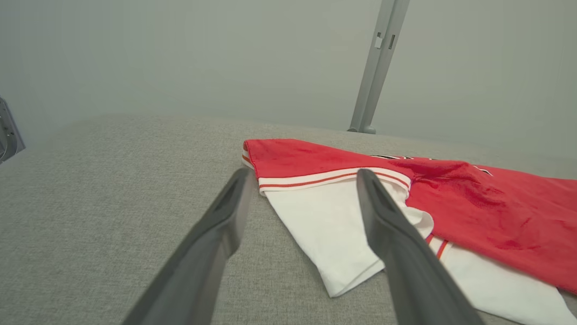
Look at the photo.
Out of the spot at column 118, row 305 and the spot at column 146, row 206, which one is the farther away? -> The spot at column 146, row 206, it's more distant.
Out of the spot at column 208, row 221 and the spot at column 113, row 60, which one is the farther away? -> The spot at column 113, row 60, it's more distant.
Out of the spot at column 190, row 156 and the spot at column 226, row 291, which one is the farther away? -> The spot at column 190, row 156, it's more distant.
Estimate the distance between the camera and the spot at column 350, row 319. -> That's 18.2 cm.
